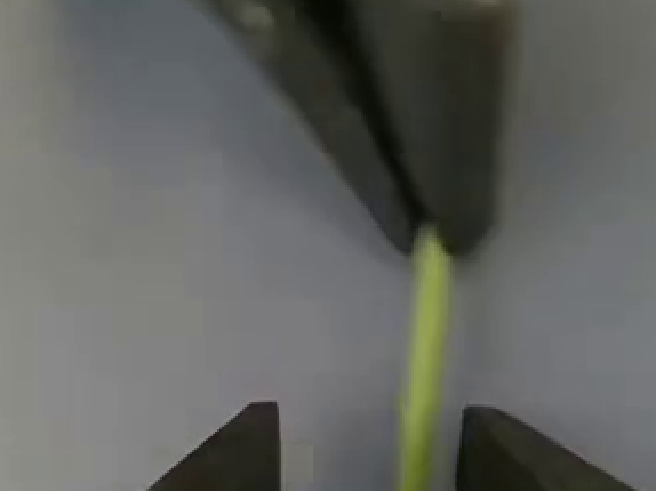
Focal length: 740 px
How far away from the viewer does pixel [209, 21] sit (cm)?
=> Close to 15.3 centimetres.
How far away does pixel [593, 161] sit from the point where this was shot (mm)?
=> Its depth is about 124 millimetres.
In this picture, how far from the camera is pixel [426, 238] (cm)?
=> 11.8 centimetres, roughly.
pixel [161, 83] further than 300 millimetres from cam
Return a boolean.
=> False
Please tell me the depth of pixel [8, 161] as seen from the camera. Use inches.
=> Its depth is about 6.0 inches.
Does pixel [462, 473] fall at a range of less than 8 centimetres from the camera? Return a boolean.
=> False
